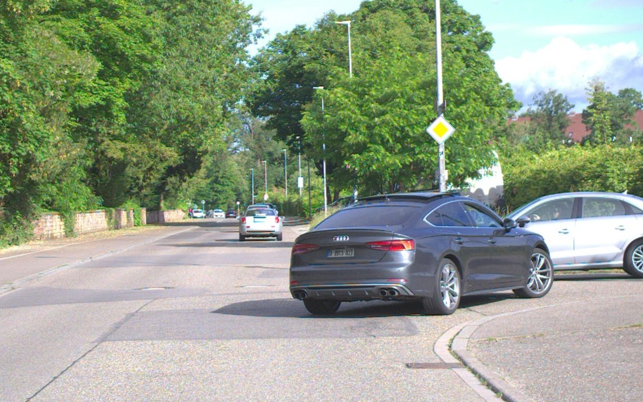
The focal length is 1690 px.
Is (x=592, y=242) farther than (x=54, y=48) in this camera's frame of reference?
No

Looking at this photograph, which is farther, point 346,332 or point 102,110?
point 102,110

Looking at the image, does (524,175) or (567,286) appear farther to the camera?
(524,175)

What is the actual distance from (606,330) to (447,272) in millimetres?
2580

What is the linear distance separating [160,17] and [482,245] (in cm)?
4978

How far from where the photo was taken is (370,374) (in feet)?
47.6

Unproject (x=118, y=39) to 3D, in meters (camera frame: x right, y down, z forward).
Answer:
(-8.09, -6.41, 67.06)

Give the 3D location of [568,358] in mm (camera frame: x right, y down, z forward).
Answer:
(2187, 1388, 14996)

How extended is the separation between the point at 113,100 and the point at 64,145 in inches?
565

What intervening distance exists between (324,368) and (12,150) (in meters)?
45.1

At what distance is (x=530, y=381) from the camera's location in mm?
13658

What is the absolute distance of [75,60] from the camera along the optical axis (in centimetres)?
5669

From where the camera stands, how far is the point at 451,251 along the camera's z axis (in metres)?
19.1

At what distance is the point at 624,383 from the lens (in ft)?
42.6

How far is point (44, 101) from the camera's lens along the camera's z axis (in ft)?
173

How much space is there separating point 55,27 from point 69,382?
49.9 metres

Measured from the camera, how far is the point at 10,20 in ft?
173

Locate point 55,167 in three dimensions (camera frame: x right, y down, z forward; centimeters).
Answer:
(-902, -115, 5690)

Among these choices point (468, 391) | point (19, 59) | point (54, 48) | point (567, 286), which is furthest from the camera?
point (54, 48)

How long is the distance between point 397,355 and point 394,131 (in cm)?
3582

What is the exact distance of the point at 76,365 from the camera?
15323 mm

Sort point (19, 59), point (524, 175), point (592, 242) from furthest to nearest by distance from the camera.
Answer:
1. point (524, 175)
2. point (19, 59)
3. point (592, 242)

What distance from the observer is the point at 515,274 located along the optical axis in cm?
2083
